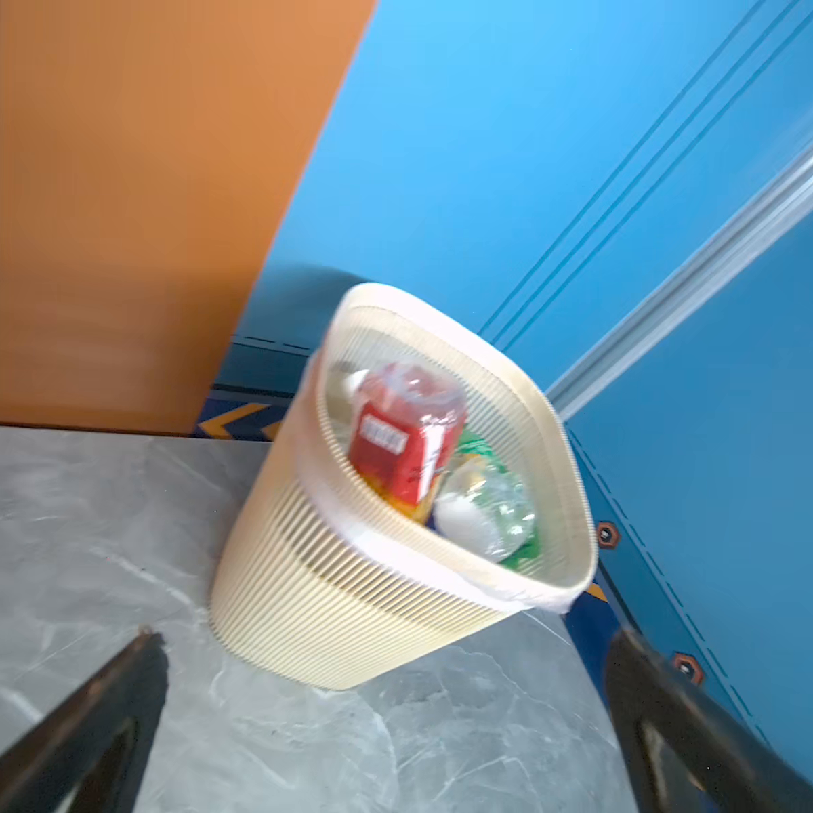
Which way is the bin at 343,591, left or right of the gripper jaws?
Left.
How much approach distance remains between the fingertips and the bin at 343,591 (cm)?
~16.9 cm.
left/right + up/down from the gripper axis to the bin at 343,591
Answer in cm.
2.8 cm left, 16.9 cm down.
